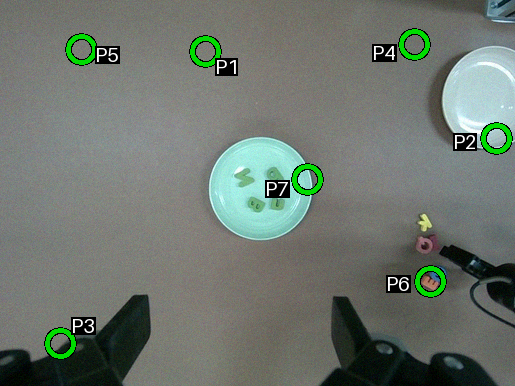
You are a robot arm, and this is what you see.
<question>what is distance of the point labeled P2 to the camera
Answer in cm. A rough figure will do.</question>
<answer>63cm</answer>
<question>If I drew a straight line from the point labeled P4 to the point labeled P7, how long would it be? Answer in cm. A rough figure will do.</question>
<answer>35cm</answer>
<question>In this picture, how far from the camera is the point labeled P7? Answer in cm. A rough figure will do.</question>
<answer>61cm</answer>
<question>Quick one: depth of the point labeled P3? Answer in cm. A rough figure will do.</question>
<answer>64cm</answer>
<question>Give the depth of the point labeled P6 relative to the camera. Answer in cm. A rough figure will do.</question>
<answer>66cm</answer>
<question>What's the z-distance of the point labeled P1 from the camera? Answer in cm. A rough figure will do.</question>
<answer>60cm</answer>
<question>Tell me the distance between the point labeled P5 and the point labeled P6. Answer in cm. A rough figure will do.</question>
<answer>84cm</answer>
